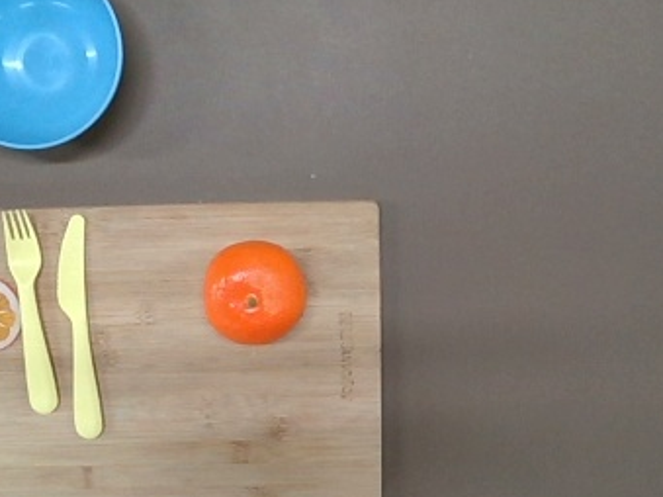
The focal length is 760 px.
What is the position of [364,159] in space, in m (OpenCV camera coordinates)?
(0.025, -0.068, 0.585)

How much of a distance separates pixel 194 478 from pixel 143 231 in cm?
19.9

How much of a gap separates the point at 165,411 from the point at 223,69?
269mm

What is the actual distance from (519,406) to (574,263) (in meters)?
0.120

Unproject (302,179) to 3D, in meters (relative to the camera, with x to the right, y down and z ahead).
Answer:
(-0.023, -0.053, 0.585)

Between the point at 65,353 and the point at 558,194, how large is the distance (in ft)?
1.312

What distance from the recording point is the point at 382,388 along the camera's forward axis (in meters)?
0.603

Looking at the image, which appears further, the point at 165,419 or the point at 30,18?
the point at 165,419

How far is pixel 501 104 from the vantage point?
1.918 ft

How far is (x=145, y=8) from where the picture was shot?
56.7 centimetres

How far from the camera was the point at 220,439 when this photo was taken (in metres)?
0.590

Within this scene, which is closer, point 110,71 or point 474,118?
point 110,71

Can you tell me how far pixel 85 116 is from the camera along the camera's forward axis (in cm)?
54.0

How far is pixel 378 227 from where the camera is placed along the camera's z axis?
578 mm

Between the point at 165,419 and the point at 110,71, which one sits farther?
the point at 165,419

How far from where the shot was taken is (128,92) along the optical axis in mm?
573

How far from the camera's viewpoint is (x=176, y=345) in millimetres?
580

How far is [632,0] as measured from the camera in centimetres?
58.1

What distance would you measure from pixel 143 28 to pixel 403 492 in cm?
41.7

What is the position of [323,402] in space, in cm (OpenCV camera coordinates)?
(-0.7, 11.9, 59.0)

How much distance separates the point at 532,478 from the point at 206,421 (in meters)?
0.265
